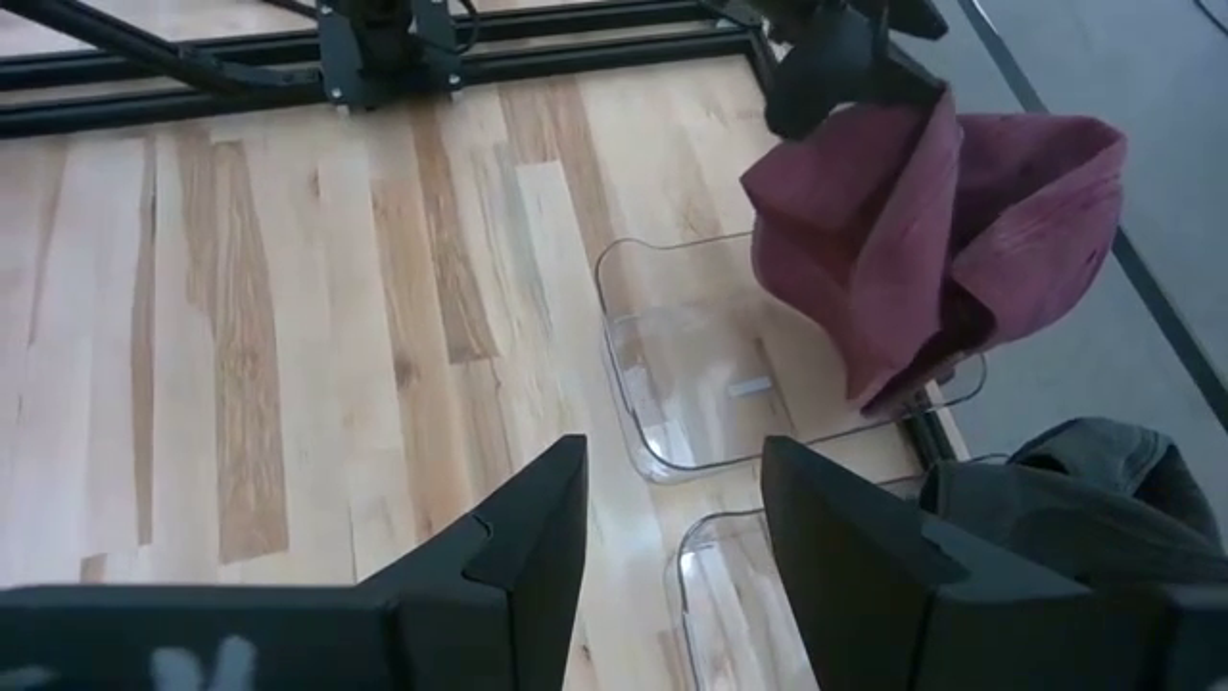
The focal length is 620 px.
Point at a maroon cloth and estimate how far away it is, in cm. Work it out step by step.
Position in the image: (935, 227)
Edges: (892, 108), (1006, 341)
Apparent size = sqrt((1006 - 892)^2 + (341 - 108)^2) = 259 px
Physical size: about 14.6 cm
Distance = focal length * physical size / apparent size = 620 * 14.6 / 259 = 34.9 cm
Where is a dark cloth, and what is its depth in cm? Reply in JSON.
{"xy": [1094, 505], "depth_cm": 30.0}
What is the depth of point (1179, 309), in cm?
157.0
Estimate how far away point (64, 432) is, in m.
0.45
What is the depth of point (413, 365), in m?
0.50
